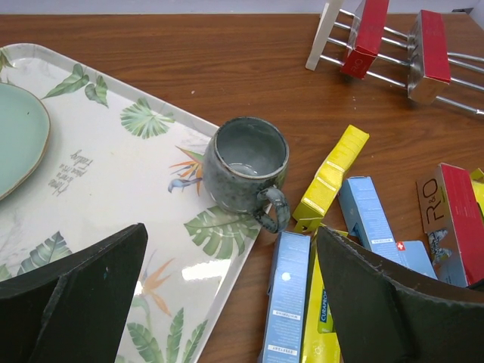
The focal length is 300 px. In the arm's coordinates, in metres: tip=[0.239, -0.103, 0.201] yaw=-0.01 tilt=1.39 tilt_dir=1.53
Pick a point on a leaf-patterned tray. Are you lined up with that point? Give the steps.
Leaf-patterned tray: pixel (119, 166)
Spot straight below the gripper: (215, 299)
Gap right in the picture ~ -0.127 m
Gap up in the picture ~ 0.153 m
Picture right, in the arm's axes = (cos(yaw), sin(yaw)) = (cos(-0.01), sin(-0.01)) = (1.000, -0.010)
Picture up, in the arm's axes = (-sin(yaw), cos(yaw)) = (0.010, 1.000)
Move = gap right * picture right + gap up * picture up = -0.127 * (1.000, -0.010) + 0.153 * (0.010, 1.000) = (-0.125, 0.154) m
Goal = tip + move = (0.239, -0.103) + (-0.125, 0.154) = (0.114, 0.051) m
Distance to move = sqrt((-0.125)**2 + 0.154**2) = 0.198 m
Lined up (within 0.02 m)? 0.198 >= 0.02, so no
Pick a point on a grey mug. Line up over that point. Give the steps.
Grey mug: pixel (246, 158)
Spot straight below the gripper: (215, 299)
Gap right in the picture ~ 0.029 m
Gap up in the picture ~ 0.164 m
Picture right, in the arm's axes = (cos(yaw), sin(yaw)) = (cos(-0.01), sin(-0.01)) = (1.000, -0.010)
Picture up, in the arm's axes = (-sin(yaw), cos(yaw)) = (0.010, 1.000)
Move = gap right * picture right + gap up * picture up = 0.029 * (1.000, -0.010) + 0.164 * (0.010, 1.000) = (0.031, 0.164) m
Goal = tip + move = (0.239, -0.103) + (0.031, 0.164) = (0.270, 0.061) m
Distance to move = sqrt(0.031**2 + 0.164**2) = 0.167 m
Lined up before the move (within 0.02 m)? 0.167 >= 0.02, so no
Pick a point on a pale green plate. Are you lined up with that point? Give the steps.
Pale green plate: pixel (24, 116)
Spot straight below the gripper: (215, 299)
Gap right in the picture ~ -0.250 m
Gap up in the picture ~ 0.208 m
Picture right, in the arm's axes = (cos(yaw), sin(yaw)) = (cos(-0.01), sin(-0.01)) = (1.000, -0.010)
Picture up, in the arm's axes = (-sin(yaw), cos(yaw)) = (0.010, 1.000)
Move = gap right * picture right + gap up * picture up = -0.250 * (1.000, -0.010) + 0.208 * (0.010, 1.000) = (-0.248, 0.210) m
Goal = tip + move = (0.239, -0.103) + (-0.248, 0.210) = (-0.009, 0.107) m
Distance to move = sqrt((-0.248)**2 + 0.210**2) = 0.325 m
Lined up (within 0.02 m)? 0.325 >= 0.02, so no
